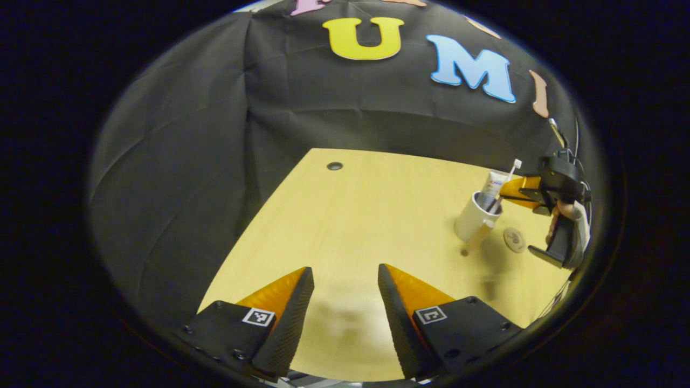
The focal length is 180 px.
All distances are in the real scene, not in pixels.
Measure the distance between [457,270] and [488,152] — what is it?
0.64 metres

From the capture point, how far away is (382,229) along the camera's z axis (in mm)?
367

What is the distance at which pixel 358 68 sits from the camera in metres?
0.51

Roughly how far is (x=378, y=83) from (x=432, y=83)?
222 millimetres

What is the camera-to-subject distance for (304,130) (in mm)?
715

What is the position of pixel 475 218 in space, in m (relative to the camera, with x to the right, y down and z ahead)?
(0.266, 0.053, 0.270)

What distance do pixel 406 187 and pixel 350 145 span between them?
36.4 cm

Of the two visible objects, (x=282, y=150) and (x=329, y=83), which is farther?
(x=282, y=150)

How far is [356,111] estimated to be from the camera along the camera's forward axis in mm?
633

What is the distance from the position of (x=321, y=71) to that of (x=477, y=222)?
2.626ft

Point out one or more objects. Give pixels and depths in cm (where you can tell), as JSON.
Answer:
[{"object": "coaster", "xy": [513, 239]}, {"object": "toothpaste", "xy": [491, 188], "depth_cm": 23.7}, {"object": "cup", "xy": [476, 217], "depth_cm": 26.7}, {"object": "worktop", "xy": [350, 215], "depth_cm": 40.8}]

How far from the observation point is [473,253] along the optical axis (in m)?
0.29

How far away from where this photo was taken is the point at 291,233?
0.36 meters

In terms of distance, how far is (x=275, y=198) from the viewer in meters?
0.47

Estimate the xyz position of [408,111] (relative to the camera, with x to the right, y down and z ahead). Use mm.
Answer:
(257, -383, 576)

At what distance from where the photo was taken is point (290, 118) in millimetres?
685

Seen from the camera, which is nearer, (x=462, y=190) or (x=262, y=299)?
(x=262, y=299)

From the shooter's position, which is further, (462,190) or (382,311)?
(462,190)
